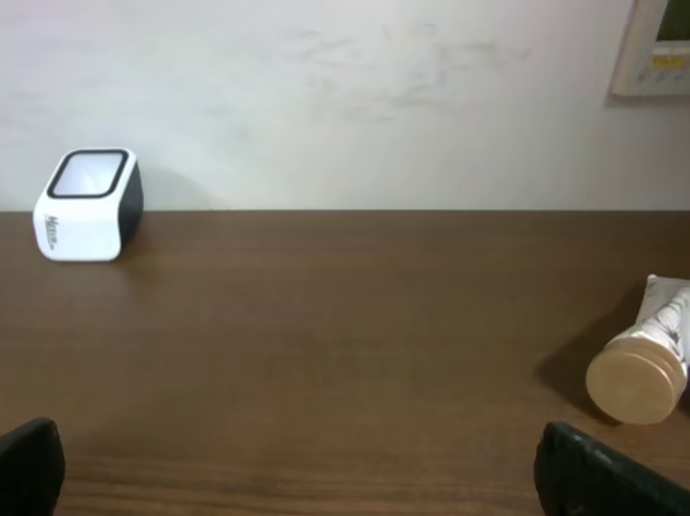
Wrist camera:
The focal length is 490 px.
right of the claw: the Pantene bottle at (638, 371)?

yep

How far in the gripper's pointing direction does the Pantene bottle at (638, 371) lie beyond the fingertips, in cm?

16.6 centimetres

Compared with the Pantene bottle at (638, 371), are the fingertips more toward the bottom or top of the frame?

bottom

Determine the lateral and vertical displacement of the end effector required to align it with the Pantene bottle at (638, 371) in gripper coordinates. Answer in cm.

20.4 centimetres to the right / 10.6 centimetres down

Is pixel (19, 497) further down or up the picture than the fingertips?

down

